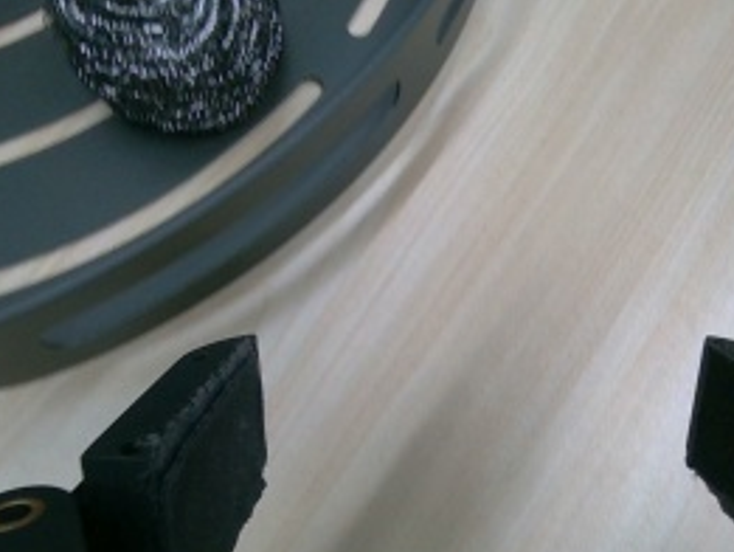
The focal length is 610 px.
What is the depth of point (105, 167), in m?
0.18
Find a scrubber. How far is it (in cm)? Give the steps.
Pixel: (167, 63)
Edge pixels: (74, 66), (277, 66)
Size in the image = 277 − 74 = 203 px
True size ≈ 5.3 cm
Depth = focal length × true size ÷ size in the image = 610 × 5.3 ÷ 203 = 15.9 cm
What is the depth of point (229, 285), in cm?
17.4
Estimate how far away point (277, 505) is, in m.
0.16
